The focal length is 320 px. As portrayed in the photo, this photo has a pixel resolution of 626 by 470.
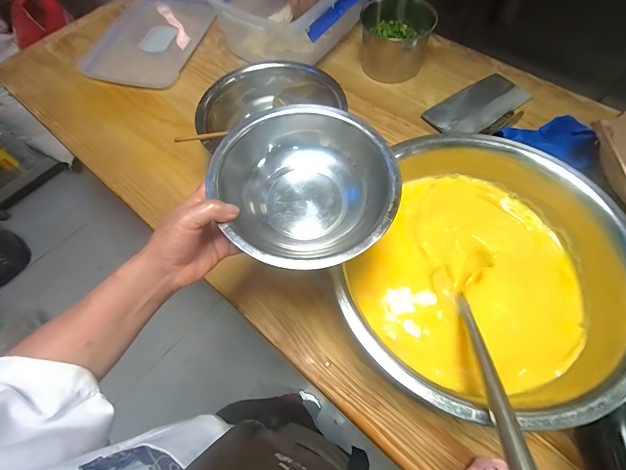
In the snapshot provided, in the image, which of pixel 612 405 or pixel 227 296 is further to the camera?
pixel 227 296

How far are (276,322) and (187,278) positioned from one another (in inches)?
8.74

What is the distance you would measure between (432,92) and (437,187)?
33.6cm

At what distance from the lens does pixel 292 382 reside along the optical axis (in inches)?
48.56

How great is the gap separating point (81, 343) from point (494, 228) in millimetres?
534

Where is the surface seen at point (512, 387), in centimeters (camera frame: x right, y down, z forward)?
(24.7, 18.9, 40.2)

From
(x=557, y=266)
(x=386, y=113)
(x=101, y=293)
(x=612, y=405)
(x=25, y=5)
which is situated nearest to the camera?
(x=101, y=293)

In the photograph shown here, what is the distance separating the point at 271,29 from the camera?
78.1 cm

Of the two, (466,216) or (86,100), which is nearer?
(466,216)

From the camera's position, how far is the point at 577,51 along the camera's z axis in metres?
1.237

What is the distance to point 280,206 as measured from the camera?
381 mm

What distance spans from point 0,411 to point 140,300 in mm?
120

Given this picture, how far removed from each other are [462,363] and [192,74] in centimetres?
87.5

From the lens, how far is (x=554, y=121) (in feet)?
2.188

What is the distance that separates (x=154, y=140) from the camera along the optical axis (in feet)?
2.404

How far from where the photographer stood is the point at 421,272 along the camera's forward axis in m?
0.473

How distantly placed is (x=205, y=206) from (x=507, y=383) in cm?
41.7

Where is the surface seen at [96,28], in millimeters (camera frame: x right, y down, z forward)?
(-635, -605, 948)

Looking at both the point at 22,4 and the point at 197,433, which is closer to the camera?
the point at 197,433

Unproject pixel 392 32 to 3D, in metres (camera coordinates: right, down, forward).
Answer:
(0.172, -0.440, 0.703)

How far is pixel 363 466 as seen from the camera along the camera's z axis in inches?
20.00

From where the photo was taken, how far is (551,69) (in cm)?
131.6

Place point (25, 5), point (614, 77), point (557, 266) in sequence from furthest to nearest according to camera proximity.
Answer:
1. point (25, 5)
2. point (614, 77)
3. point (557, 266)
